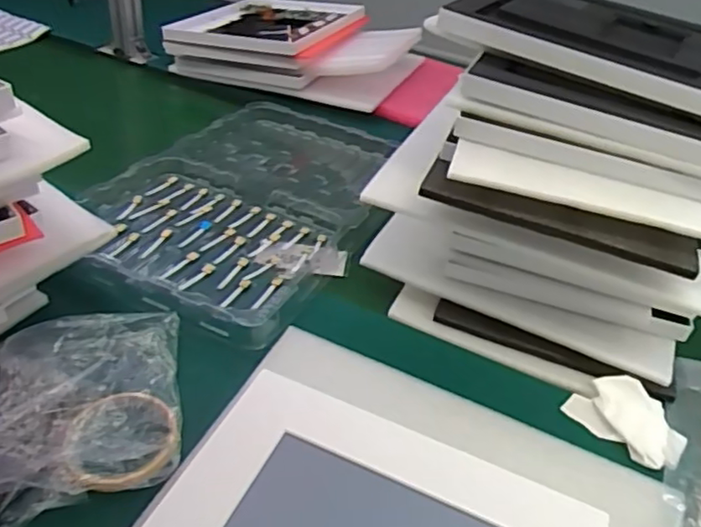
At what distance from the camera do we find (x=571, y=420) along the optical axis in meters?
0.562

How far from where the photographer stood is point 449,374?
0.587m

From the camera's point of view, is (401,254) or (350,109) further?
(350,109)

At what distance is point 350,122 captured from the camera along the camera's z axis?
38.47 inches

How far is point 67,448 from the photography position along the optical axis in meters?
0.477

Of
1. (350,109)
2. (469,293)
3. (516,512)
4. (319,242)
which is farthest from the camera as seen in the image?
(350,109)

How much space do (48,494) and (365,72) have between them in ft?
2.480

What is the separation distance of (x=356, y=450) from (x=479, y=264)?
0.254 m

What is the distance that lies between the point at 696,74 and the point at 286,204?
1.550 ft

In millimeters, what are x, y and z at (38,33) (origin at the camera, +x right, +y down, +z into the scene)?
(-596, -439, 1174)

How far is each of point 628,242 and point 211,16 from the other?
2.966ft

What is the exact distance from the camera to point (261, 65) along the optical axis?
1012 mm

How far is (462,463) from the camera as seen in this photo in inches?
18.99

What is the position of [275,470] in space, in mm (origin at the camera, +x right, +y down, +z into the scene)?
(-57, 158, 469)

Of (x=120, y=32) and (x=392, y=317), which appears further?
(x=120, y=32)

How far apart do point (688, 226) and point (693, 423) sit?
193 millimetres

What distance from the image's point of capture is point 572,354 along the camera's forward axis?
0.612 m

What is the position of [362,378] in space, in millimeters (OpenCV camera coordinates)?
(11, 106, 563)

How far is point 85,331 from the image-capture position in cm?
56.2

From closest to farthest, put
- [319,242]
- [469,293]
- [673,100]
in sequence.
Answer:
[673,100]
[469,293]
[319,242]

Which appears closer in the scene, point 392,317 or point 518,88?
point 518,88

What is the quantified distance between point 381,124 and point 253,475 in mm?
661

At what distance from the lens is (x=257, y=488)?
0.458 meters
